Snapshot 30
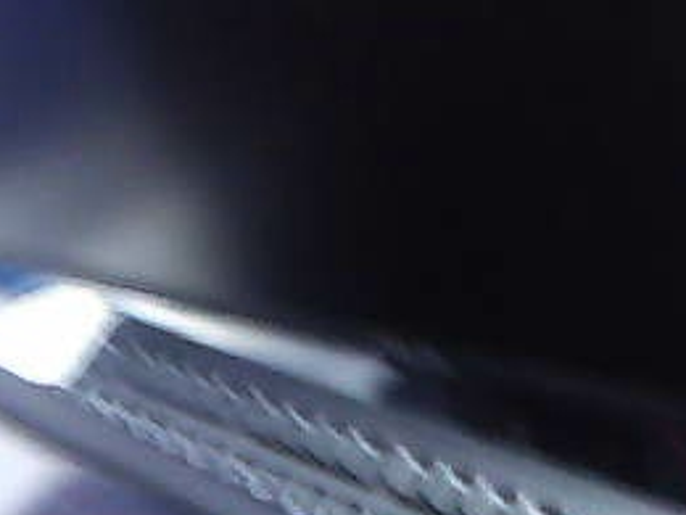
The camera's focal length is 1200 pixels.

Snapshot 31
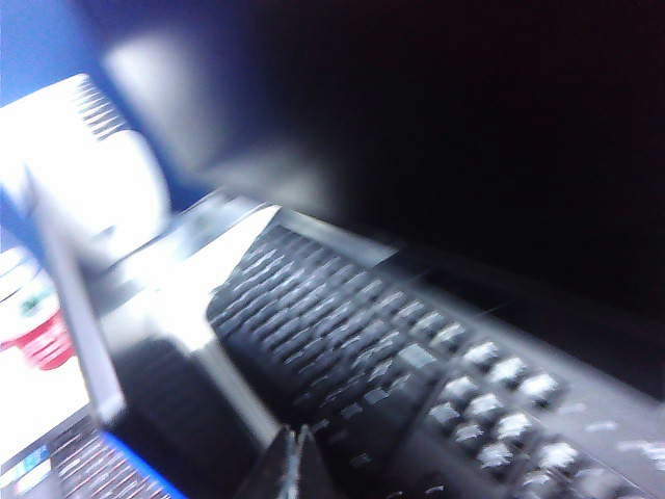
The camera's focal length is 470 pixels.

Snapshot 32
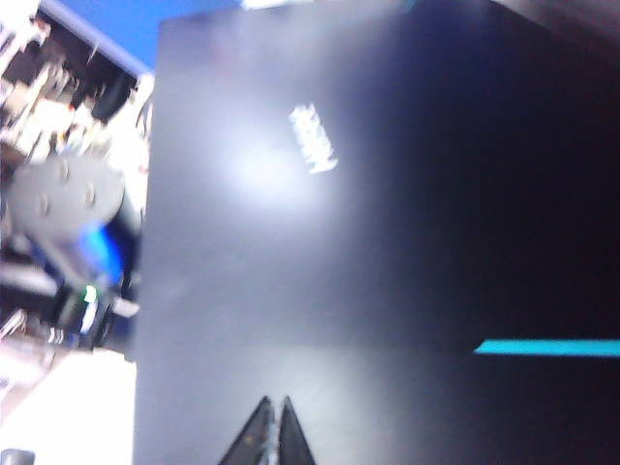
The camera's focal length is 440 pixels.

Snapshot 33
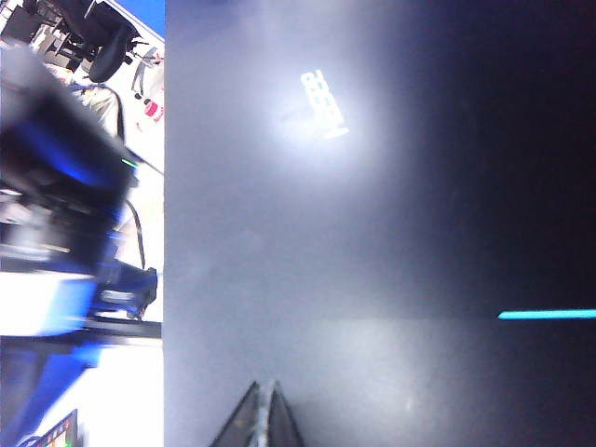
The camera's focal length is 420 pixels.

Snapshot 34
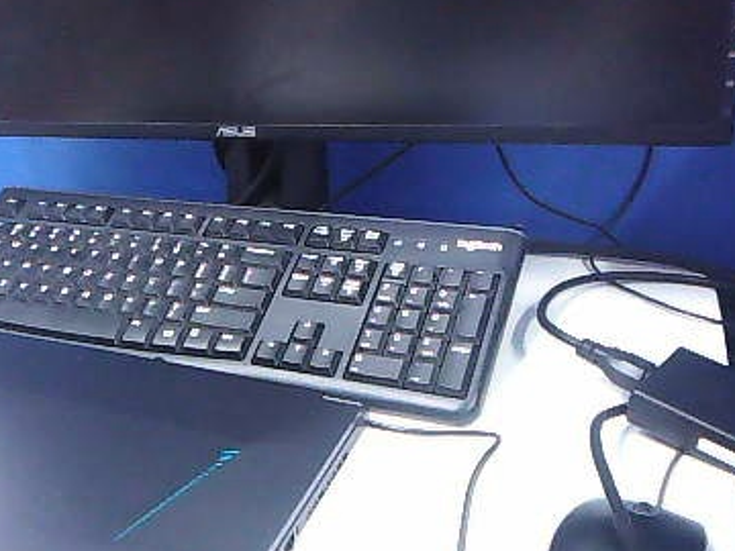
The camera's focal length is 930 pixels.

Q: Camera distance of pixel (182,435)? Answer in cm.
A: 50.5 centimeters.
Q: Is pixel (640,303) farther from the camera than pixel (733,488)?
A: Yes.
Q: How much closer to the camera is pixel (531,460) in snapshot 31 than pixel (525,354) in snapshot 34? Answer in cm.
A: 36.6 centimeters.
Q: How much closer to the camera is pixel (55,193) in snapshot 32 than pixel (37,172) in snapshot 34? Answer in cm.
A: 60.3 centimeters.
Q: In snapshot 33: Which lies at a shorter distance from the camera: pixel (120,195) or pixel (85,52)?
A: Pixel (120,195).
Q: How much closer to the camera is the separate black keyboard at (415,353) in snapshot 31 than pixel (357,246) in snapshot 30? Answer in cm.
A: 6.2 centimeters.
